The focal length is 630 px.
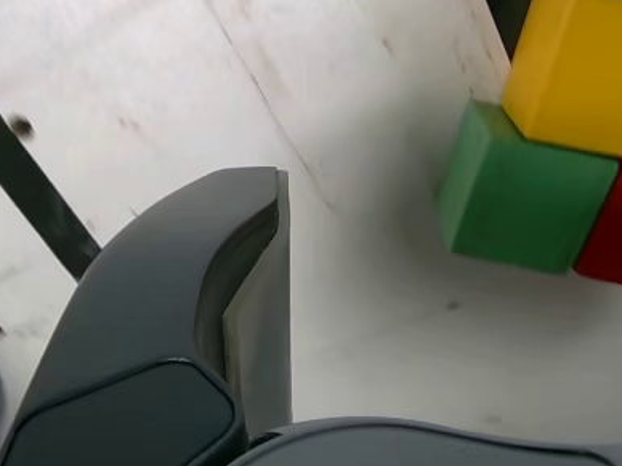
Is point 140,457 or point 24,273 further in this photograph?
point 24,273

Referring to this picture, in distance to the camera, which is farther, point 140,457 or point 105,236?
point 105,236

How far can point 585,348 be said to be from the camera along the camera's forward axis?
0.868 feet

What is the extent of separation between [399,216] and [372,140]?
3.3 cm

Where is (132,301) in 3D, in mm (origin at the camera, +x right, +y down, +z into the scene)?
(-24, 9, 83)

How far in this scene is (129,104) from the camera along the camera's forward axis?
0.228m

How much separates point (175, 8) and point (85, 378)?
0.553 feet

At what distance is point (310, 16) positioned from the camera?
21.1cm

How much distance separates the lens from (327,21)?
0.211 meters

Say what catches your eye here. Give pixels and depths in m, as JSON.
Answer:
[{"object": "yellow cube", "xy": [608, 69], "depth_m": 0.182}]

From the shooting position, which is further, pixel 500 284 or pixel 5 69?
pixel 500 284

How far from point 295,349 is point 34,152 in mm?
137

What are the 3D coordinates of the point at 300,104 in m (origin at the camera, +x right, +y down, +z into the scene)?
(-0.004, -0.046, 0.225)

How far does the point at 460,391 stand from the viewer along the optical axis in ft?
0.917

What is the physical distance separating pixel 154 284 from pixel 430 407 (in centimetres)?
22.5

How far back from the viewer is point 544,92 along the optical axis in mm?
186

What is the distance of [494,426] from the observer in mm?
288

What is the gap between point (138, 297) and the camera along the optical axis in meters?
0.084
